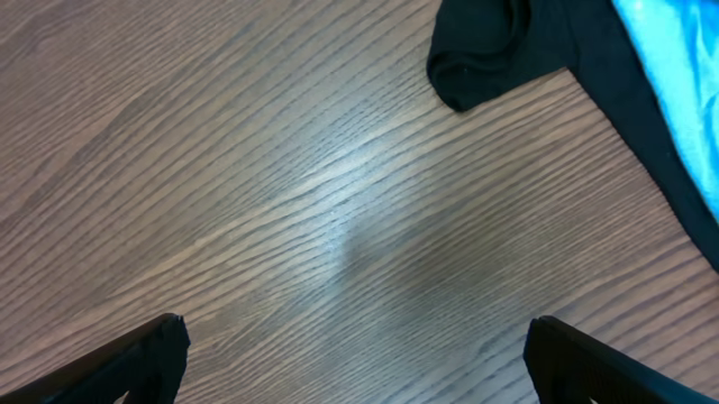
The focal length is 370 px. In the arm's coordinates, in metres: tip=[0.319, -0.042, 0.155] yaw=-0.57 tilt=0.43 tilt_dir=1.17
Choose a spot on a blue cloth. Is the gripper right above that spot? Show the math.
Blue cloth: at (672, 26)
Where the gripper would land: (374, 248)
Error right in the picture ≈ 0.187 m
Error up in the picture ≈ 0.146 m
Picture right, in the arm's axes = (cos(yaw), sin(yaw)) = (cos(-0.57), sin(-0.57)) = (0.842, -0.540)
Picture up, in the arm's axes = (-sin(yaw), cos(yaw)) = (0.540, 0.842)
Move = error right × picture right + error up × picture up = 0.187 × (0.842, -0.540) + 0.146 × (0.540, 0.842) = (0.236, 0.022) m
New position = tip + move = (0.319, -0.042) + (0.236, 0.022) = (0.555, -0.020) m
Length of the move = √(0.236² + 0.022²) = 0.237 m
Lined up (within 0.02 m)? 0.237 ≥ 0.02, so no
